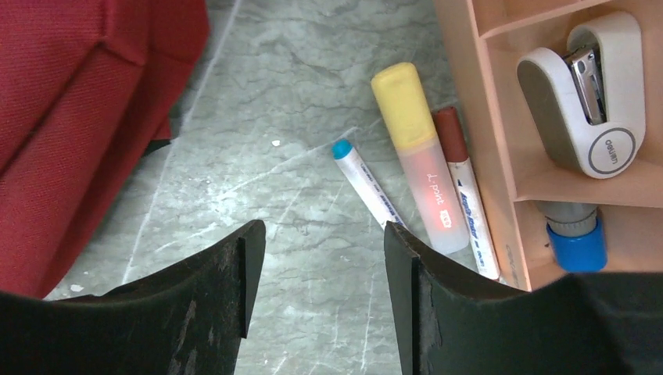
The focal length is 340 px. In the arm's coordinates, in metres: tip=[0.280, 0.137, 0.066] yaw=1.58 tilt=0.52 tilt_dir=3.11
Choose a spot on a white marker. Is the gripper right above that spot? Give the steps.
White marker: at (353, 167)
Where the gripper would land: (326, 183)
Gap right in the image ≈ 0.015 m
Gap up in the image ≈ 0.012 m
Image right, in the arm's axes = (cos(yaw), sin(yaw)) = (cos(1.58), sin(1.58)) = (-0.009, 1.000)
Image up, in the arm's axes = (-sin(yaw), cos(yaw)) = (-1.000, -0.009)
Move = gap right * image right + gap up * image up = 0.015 * (-0.009, 1.000) + 0.012 * (-1.000, -0.009) = (-0.012, 0.015) m
Target = tip + move = (0.280, 0.137) + (-0.012, 0.015) = (0.268, 0.152) m
Length of the move = sqrt((-0.012)^2 + 0.015^2) = 0.019 m
Lined up (within 0.02 m)? 0.019 < 0.02, so yes
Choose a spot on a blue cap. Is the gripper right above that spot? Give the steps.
Blue cap: at (581, 254)
Where the gripper would land: (326, 183)
Gap right in the image ≈ 0.148 m
Gap up in the image ≈ -0.035 m
Image right, in the arm's axes = (cos(yaw), sin(yaw)) = (cos(1.58), sin(1.58)) = (-0.009, 1.000)
Image up, in the arm's axes = (-sin(yaw), cos(yaw)) = (-1.000, -0.009)
Move = gap right * image right + gap up * image up = 0.148 * (-0.009, 1.000) + (-0.035) * (-1.000, -0.009) = (0.034, 0.148) m
Target = tip + move = (0.280, 0.137) + (0.034, 0.148) = (0.314, 0.285) m
Length of the move = sqrt(0.034^2 + 0.148^2) = 0.152 m
Lined up (within 0.02 m)? 0.152 >= 0.02, so no
